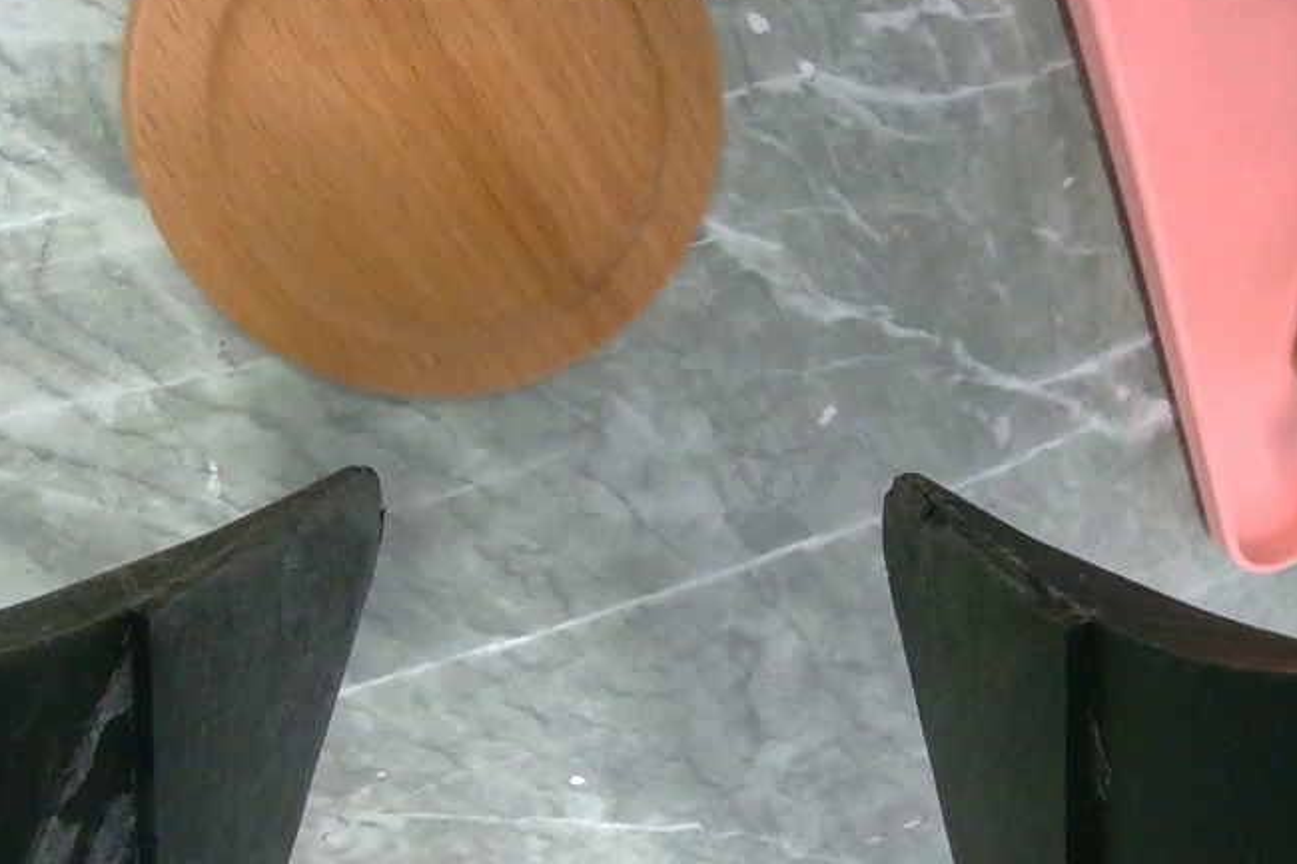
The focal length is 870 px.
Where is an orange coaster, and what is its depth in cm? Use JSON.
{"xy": [428, 106], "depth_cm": 13.1}
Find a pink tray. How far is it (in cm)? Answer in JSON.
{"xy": [1286, 40], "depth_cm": 19.8}
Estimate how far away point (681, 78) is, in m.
0.143
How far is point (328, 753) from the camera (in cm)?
17.9
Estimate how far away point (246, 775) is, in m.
0.103
